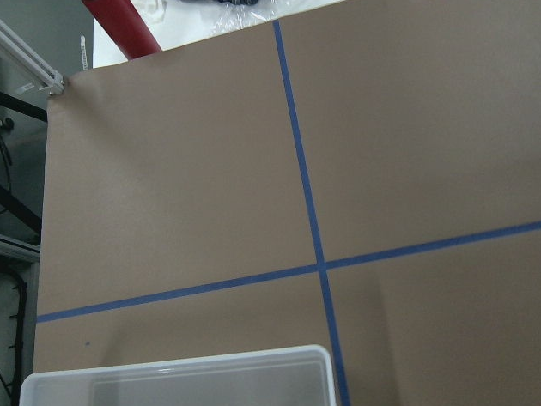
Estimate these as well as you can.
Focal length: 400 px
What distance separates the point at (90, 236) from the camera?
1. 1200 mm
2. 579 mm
2.
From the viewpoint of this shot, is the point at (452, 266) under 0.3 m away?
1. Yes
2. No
2.
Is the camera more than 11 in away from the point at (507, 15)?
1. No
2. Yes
2.
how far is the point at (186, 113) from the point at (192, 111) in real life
10 mm
